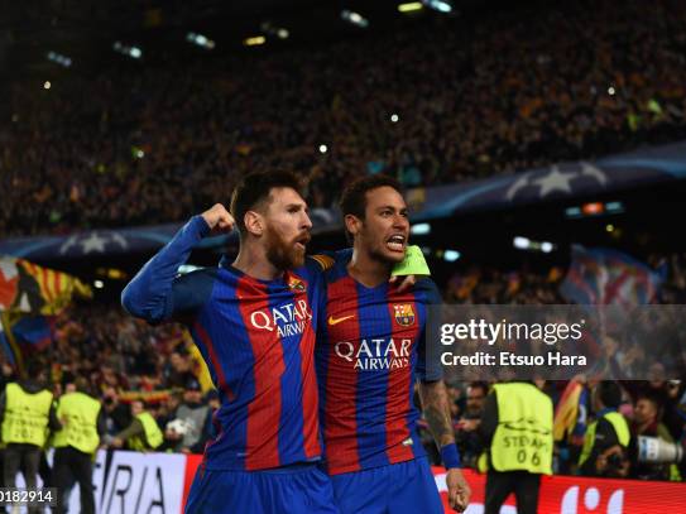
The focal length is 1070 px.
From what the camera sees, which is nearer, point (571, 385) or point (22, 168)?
point (571, 385)

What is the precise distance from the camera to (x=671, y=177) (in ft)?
58.0

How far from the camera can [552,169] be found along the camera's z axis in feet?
63.5

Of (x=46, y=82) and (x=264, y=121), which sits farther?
(x=46, y=82)

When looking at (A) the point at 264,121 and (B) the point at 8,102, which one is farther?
(B) the point at 8,102

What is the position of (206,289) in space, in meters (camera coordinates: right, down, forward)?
(-0.54, 0.13, 4.22)

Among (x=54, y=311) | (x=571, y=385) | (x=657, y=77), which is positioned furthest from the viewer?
(x=657, y=77)

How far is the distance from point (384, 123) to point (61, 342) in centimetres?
931

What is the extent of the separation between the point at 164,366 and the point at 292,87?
1212 centimetres

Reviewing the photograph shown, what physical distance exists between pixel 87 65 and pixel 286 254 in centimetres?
3442

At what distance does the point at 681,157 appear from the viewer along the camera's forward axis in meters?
17.6

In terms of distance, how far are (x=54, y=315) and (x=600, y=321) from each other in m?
7.13

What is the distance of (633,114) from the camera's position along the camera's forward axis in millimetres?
19202

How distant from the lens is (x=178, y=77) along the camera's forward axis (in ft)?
112

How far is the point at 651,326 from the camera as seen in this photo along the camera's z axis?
1173 centimetres

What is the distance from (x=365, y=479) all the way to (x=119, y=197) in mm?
25385

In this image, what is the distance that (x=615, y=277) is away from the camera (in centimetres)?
1526

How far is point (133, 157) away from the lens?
30.4 metres

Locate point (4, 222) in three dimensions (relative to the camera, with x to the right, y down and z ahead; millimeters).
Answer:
(-9754, -983, 30843)

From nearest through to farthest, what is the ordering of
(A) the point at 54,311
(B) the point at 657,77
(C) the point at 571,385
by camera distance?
(C) the point at 571,385
(A) the point at 54,311
(B) the point at 657,77

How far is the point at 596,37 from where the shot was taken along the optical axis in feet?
75.3

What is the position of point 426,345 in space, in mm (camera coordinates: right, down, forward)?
(383, 407, 4898)

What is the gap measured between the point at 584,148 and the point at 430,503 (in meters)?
15.4
